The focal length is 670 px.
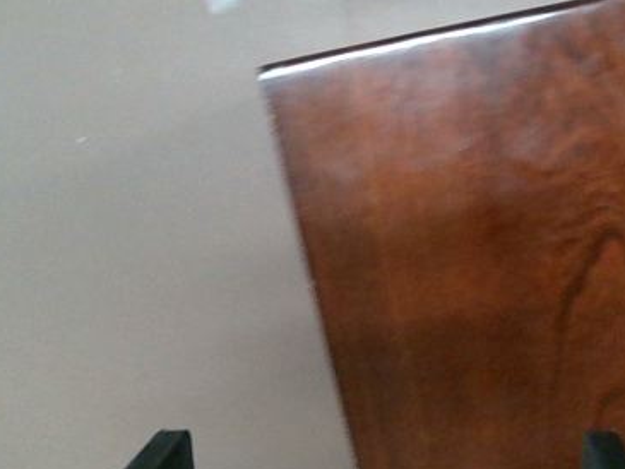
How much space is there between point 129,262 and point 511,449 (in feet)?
1.19

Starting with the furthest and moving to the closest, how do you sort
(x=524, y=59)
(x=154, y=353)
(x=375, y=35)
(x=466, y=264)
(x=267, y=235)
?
(x=154, y=353) > (x=267, y=235) > (x=375, y=35) > (x=466, y=264) > (x=524, y=59)

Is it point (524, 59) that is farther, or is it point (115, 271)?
point (115, 271)

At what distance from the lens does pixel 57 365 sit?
615 mm

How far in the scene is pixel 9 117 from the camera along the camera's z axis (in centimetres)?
57.1

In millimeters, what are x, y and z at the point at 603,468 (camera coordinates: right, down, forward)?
(58, 47, 126)

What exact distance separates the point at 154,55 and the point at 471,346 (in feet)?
1.15

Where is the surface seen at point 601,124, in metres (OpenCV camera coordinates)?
(0.143, -0.055, 0.313)

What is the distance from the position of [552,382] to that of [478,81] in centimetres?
16.5

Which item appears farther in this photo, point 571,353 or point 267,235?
point 267,235

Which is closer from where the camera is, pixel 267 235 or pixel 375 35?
pixel 375 35

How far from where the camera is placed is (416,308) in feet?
1.13

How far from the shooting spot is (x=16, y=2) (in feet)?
1.80

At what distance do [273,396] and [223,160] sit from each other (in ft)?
0.69

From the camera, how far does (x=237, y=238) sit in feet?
1.86

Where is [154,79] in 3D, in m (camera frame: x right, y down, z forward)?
(-0.124, -0.124, 0.548)

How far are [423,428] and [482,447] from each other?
34mm

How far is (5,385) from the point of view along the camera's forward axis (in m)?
0.63

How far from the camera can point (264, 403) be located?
597 millimetres

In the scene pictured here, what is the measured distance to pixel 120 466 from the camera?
62.9cm

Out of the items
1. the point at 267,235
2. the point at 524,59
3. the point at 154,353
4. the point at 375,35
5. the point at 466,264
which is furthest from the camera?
the point at 154,353

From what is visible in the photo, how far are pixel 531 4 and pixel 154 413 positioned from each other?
0.47 m

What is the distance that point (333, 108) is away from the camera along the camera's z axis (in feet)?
1.08
